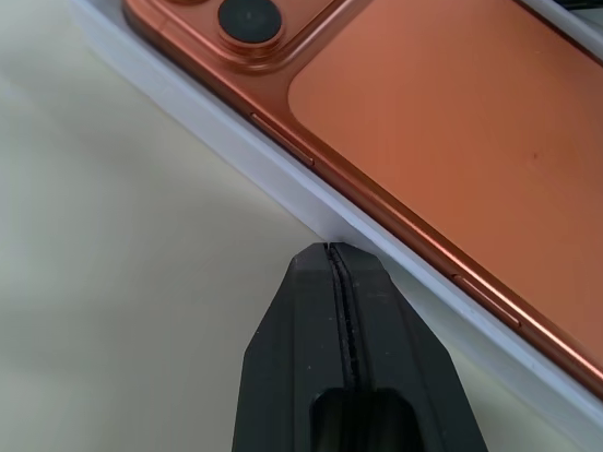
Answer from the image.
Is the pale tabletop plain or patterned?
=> Plain, no pattern
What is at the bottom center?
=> It's the black, tapered jaws of the gripper.
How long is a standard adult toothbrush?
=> About 19 cm
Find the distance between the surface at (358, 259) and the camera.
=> 83 mm
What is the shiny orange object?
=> It looks like a smartphone, or a picture of one, seen from the back.
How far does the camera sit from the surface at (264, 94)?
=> 89 mm
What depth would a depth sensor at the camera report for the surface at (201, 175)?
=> 102 mm
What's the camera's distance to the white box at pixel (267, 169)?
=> 93 mm
